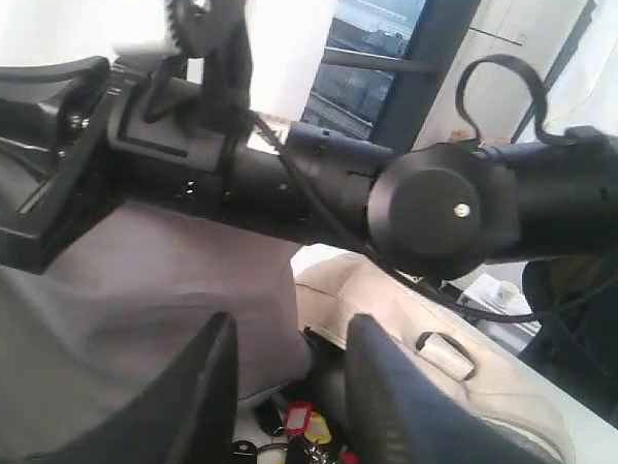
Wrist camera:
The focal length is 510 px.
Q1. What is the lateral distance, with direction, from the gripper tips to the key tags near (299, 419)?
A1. 9 mm to the right, roughly.

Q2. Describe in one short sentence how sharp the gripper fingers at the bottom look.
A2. The dark gripper fingers are blurred and out of focus.

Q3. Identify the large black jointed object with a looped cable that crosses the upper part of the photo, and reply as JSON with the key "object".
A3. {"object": "robot arm"}

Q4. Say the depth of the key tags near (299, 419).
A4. It's about 412 mm away.

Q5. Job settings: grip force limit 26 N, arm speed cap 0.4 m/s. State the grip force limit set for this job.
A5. 26 N

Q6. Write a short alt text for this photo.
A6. Black robot arm above a bag holding small colourful items

